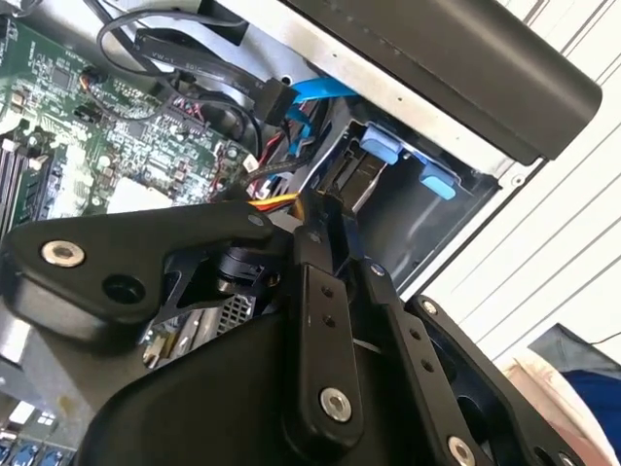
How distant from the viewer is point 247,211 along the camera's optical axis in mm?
111

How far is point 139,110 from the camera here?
0.291m

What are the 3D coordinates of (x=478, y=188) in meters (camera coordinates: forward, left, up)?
(0.170, -0.074, 0.020)

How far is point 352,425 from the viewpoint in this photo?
6.5 cm

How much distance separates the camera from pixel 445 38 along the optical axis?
12.8 centimetres

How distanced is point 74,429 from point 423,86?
13.7 cm

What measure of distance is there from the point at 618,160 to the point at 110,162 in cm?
42.5

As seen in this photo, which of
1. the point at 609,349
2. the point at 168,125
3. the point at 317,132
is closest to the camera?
the point at 317,132

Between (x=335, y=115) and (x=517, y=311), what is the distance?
1.147 ft

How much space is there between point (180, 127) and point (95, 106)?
65 millimetres

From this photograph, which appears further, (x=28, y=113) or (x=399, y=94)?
(x=28, y=113)

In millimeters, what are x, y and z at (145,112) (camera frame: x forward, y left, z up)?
(291, 126, 92)

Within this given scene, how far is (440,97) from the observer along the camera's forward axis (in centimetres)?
13.8

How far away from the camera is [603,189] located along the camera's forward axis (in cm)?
34.0

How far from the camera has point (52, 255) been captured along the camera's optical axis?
67mm

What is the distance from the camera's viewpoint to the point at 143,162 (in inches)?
12.29

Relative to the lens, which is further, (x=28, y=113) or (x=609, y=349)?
(x=609, y=349)

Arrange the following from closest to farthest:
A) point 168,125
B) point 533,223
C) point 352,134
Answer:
point 352,134 < point 168,125 < point 533,223

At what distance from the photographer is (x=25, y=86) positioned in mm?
283

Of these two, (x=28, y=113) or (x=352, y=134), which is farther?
(x=28, y=113)

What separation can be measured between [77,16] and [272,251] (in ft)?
0.896

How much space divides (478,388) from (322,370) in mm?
49

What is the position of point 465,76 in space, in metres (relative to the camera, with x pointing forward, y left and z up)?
(0.134, -0.054, 0.055)
